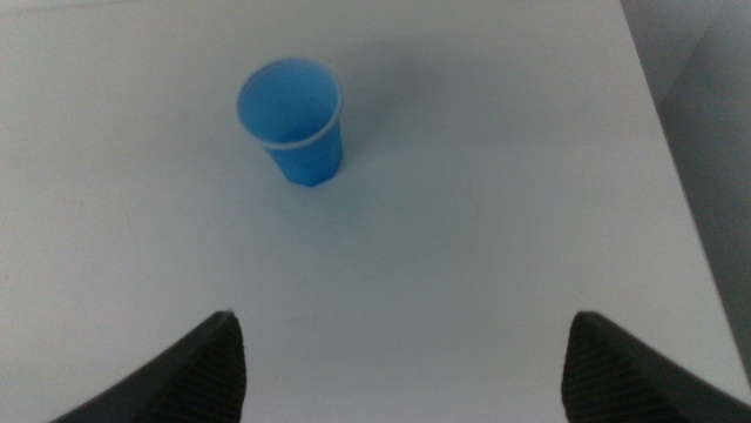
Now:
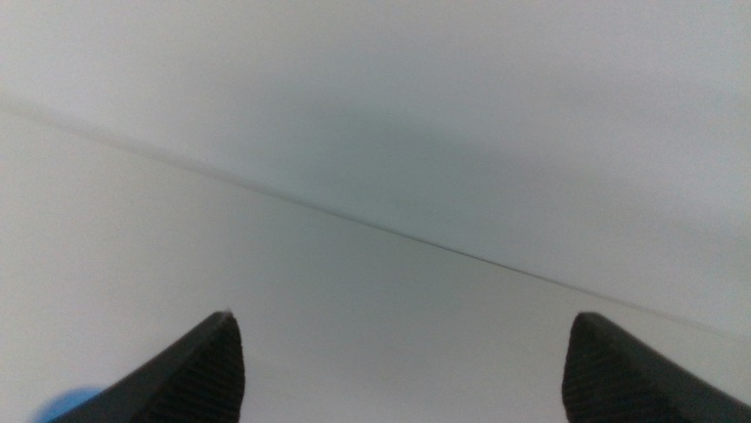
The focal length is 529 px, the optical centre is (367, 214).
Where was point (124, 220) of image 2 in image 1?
out of view
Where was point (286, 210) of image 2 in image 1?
[30, 27]
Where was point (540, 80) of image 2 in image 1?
out of view
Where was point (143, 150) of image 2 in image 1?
out of view
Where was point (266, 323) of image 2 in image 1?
[30, 142]
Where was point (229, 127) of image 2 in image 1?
out of view
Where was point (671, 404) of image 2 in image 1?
on the gripper
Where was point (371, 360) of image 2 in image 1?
[158, 131]
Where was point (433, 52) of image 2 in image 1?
out of view
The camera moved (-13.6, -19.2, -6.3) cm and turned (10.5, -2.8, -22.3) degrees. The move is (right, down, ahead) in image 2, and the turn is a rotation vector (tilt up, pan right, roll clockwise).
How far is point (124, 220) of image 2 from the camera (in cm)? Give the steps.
Match in image 1: out of view, so can't triangulate
Estimated depth ≈ 61.3 cm
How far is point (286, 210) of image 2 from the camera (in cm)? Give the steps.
Match in image 1: (30, 27)
Lens distortion: small
Corrected for the turn = (30, 27) rotated by (-10.5, 2.8, 22.3) degrees = (153, 34)
Disparity in y = 34 − 210 = -176 px
Pixels from centre = 34 − 214 = -180 px
Depth = (focal length × move down − pixels from centre × move ahead) / disparity = (529 × (-19.2) − (-180) × (-6.3)) / (-176) = (-10156.8 − 1134) / (-176) = -11290.8 / (-176) = 64.2 cm
